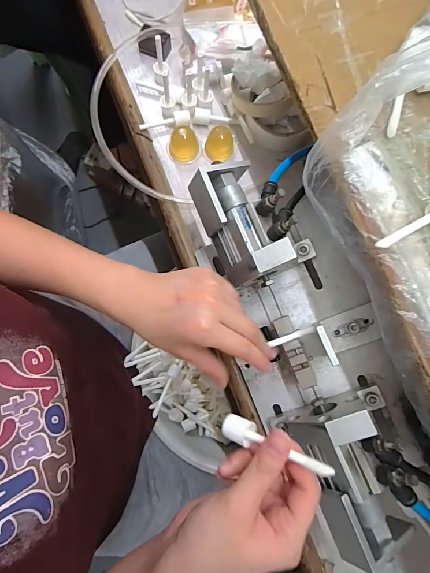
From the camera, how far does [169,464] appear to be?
0.51 m

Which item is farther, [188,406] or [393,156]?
[188,406]

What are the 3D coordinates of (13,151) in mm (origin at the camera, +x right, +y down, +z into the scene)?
(-424, -285, 701)

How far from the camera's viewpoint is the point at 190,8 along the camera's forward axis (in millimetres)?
431

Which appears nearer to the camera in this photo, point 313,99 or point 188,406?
point 313,99

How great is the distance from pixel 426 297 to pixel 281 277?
14.9cm

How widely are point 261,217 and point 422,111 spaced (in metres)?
0.16

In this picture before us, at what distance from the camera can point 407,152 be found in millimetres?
284

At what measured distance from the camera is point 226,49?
0.43 meters

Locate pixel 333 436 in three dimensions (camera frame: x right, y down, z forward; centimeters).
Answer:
(9.7, 12.3, 28.5)

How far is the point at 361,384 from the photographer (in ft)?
1.13

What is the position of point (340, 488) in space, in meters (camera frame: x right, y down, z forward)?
(0.106, 0.170, 0.296)

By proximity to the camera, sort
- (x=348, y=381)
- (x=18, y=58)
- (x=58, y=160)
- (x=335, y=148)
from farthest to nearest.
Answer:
(x=18, y=58), (x=58, y=160), (x=348, y=381), (x=335, y=148)

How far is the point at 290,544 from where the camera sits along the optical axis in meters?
0.23

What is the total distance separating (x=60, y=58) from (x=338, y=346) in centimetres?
91.2

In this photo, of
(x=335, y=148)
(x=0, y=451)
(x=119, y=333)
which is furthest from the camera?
(x=119, y=333)

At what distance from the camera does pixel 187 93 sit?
43.0cm

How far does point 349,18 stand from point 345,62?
1.87 inches

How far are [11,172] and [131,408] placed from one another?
57.6 centimetres

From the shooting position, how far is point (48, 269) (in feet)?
0.97

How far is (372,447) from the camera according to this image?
0.937 ft

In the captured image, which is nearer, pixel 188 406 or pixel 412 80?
pixel 412 80
